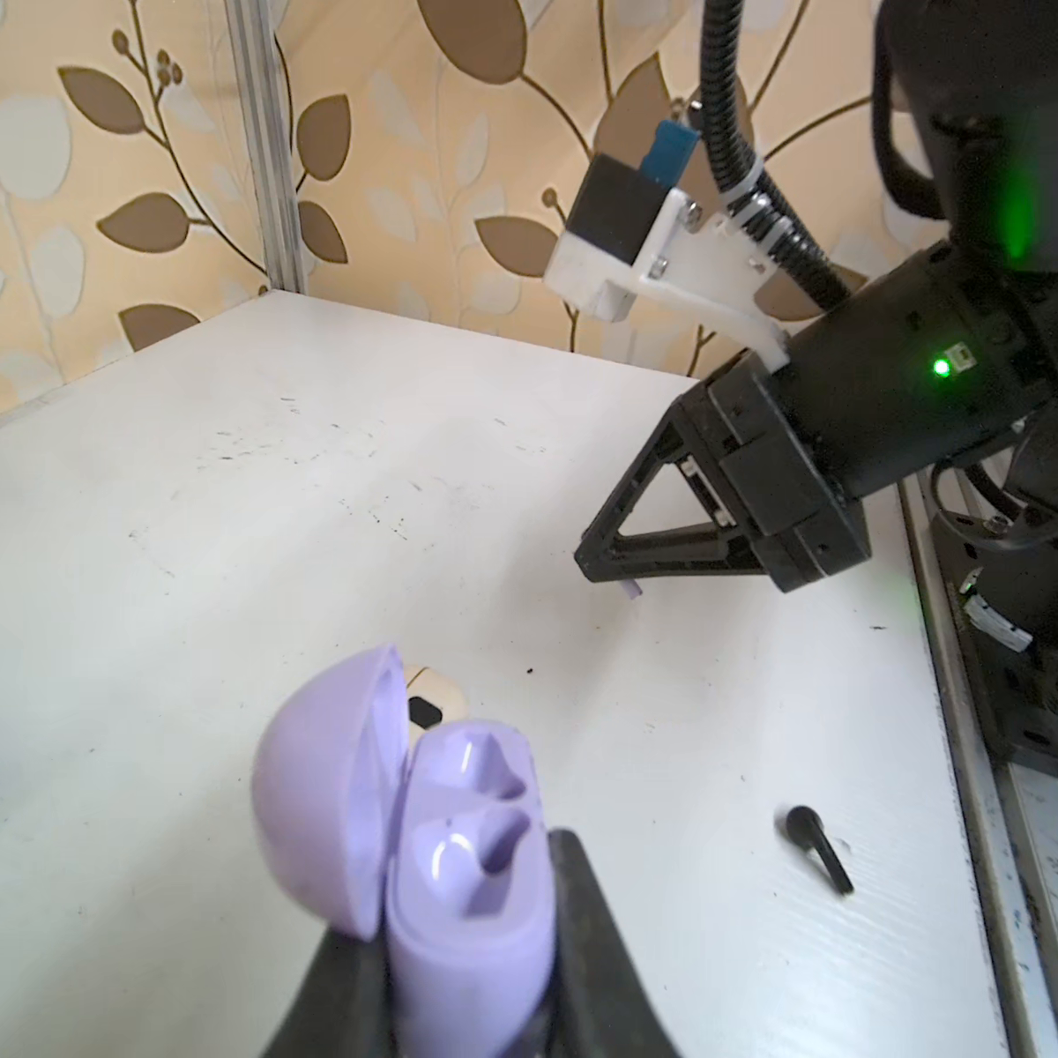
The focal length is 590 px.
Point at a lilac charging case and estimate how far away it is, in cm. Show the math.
Position in the image: (459, 835)
Endpoints: (329, 923), (534, 772)
Size in the image = √((534 - 329)² + (923 - 772)²) = 255 px
Actual size ≈ 3.1 cm
Depth = focal length · actual size / size in the image = 590 · 3.1 / 255 = 7.2 cm
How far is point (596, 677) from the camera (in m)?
0.309
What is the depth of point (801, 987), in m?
0.210
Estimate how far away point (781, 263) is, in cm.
18.5
